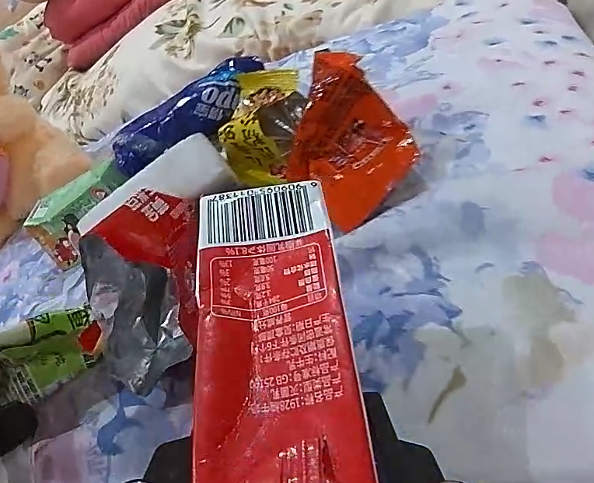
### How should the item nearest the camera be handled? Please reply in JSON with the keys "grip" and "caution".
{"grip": "hold gently by its opposite sides", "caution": "avoid squeezing, as it may crush or leak any remaining contents"}

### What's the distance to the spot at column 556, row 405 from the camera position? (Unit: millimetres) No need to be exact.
112 mm.

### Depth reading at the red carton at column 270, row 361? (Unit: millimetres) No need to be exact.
91 mm.

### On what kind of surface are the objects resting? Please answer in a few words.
A floral-patterned bed covering

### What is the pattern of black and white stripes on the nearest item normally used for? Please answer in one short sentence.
It is normally scanned to identify a product, for example at a checkout.

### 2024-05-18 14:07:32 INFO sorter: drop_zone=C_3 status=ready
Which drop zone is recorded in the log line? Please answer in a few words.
C_3

